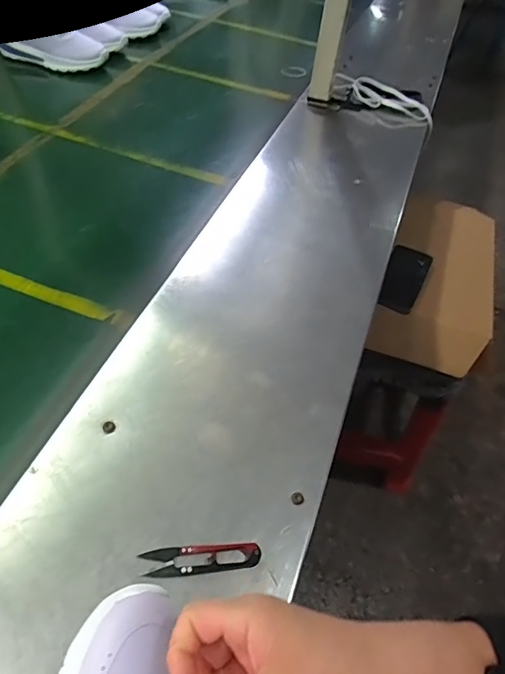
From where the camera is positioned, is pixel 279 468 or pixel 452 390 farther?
pixel 452 390

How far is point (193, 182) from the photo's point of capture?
78.1 cm

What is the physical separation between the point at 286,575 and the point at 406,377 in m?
0.559

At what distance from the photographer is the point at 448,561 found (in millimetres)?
1077

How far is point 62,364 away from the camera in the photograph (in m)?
0.540

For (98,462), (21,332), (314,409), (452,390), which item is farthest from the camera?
(452,390)

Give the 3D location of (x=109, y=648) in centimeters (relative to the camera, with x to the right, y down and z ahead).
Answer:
(-8.5, 18.6, 27.7)

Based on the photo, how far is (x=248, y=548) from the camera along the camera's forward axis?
1.335 feet

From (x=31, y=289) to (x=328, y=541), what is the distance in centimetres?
89.1

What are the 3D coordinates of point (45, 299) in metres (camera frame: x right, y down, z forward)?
(-0.266, -0.048, 0.598)

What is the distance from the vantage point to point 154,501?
0.427 meters

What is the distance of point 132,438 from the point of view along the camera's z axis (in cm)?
46.2

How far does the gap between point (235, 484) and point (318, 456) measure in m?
0.088

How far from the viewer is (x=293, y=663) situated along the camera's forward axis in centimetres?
23.9

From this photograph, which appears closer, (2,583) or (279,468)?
(2,583)

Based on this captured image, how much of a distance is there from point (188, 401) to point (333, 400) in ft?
0.520

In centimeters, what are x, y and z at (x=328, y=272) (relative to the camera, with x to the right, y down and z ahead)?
(10.2, -8.7, 62.9)

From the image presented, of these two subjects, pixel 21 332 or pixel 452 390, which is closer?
pixel 21 332

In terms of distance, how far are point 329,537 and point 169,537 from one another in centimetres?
82.0

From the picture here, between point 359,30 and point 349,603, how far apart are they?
242.2cm

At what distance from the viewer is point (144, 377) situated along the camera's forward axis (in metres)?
0.503

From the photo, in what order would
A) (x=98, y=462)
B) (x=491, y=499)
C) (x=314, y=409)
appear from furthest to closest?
(x=491, y=499) → (x=314, y=409) → (x=98, y=462)

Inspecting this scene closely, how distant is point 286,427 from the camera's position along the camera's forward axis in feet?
1.571
